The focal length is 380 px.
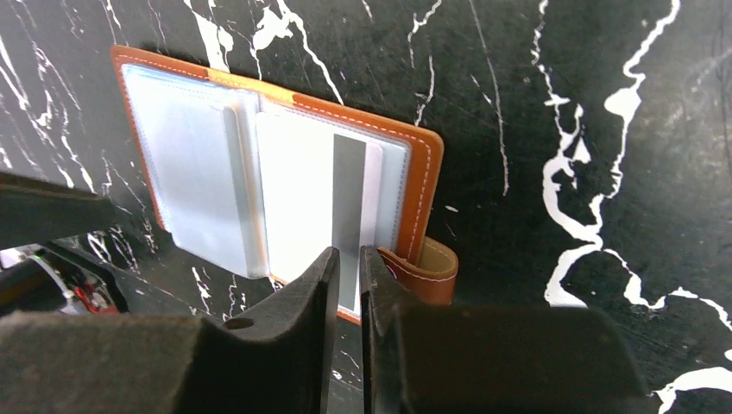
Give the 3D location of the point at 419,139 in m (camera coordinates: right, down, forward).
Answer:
(0.017, -0.023, 0.120)

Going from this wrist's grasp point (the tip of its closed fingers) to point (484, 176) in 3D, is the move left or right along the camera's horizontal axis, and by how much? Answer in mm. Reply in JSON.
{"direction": "right", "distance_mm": 45}

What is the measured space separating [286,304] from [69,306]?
42.9 centimetres

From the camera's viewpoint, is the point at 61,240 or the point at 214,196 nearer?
the point at 214,196

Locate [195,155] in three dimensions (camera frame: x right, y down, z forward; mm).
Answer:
(-77, -25, 169)

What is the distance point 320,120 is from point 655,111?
9.7 centimetres

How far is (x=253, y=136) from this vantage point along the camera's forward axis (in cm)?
15.2

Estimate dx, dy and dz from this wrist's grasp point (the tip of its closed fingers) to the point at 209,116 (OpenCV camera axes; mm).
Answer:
(-56, -56, 2)

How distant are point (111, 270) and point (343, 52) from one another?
12.83 inches

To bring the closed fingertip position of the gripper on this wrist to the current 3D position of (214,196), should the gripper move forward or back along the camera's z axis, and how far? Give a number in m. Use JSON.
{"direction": "forward", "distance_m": 0.026}

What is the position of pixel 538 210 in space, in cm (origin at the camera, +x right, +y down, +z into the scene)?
(5.3, 0.0, 11.5)

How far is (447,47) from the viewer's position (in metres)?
0.106

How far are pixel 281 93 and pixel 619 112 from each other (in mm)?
108

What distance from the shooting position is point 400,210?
0.438ft

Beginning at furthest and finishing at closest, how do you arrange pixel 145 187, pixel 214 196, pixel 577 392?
pixel 145 187, pixel 214 196, pixel 577 392

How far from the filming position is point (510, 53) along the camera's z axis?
0.099 metres

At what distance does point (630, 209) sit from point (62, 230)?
0.635 feet

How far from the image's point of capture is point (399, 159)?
0.124 meters

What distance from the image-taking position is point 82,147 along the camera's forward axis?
0.246 m

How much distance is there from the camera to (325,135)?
134mm

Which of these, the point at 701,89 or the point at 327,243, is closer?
the point at 701,89

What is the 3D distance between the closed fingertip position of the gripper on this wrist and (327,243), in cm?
1.4

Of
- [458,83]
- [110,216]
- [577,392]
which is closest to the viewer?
[577,392]

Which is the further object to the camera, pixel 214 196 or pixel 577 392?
pixel 214 196

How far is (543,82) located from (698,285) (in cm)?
7.2

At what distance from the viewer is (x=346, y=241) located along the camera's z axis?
0.506 ft

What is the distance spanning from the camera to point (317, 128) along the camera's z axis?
135mm
